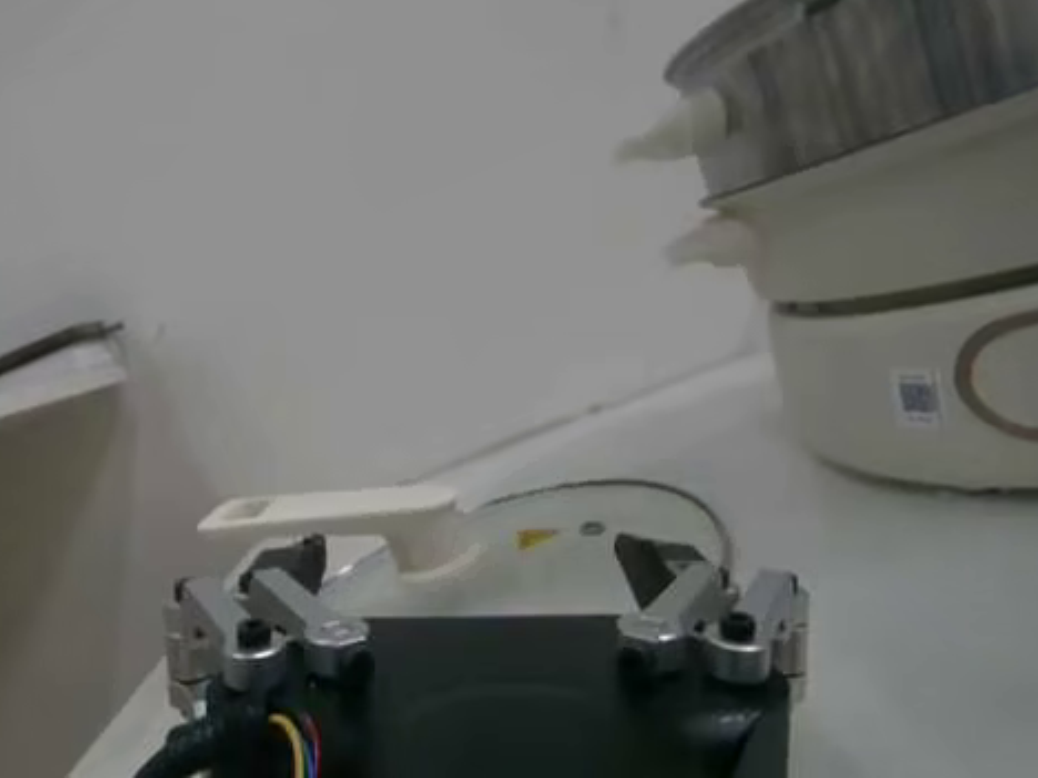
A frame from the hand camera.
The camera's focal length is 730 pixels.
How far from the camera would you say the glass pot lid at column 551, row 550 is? I'd say 37.8 cm.
